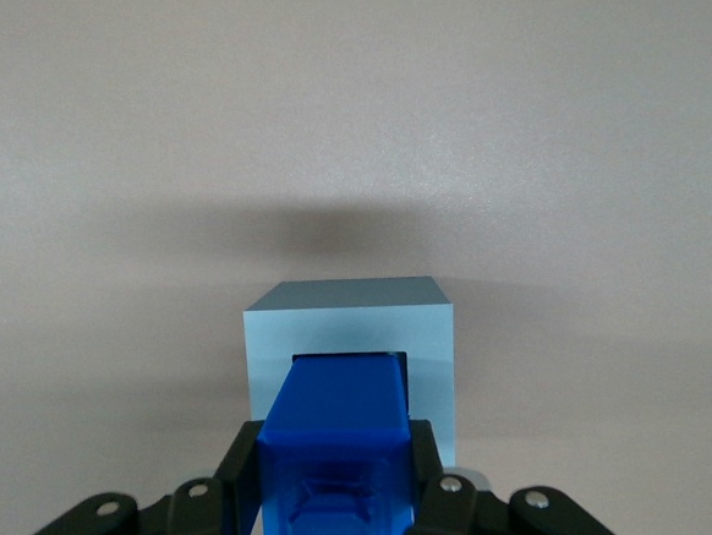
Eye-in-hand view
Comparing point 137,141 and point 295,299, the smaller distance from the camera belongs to point 295,299.
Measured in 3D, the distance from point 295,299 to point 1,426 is twenty-two centimetres.
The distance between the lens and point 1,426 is thirty centimetres.
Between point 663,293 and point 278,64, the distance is twenty-six centimetres.
